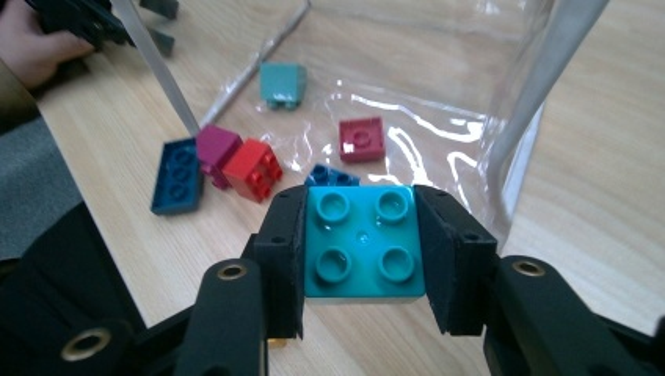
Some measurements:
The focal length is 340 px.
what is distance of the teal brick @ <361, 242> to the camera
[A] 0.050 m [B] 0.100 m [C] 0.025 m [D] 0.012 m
[B]
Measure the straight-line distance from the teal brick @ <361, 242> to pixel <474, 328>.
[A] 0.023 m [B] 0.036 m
[B]
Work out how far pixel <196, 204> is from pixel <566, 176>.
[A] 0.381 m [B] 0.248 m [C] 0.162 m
[B]
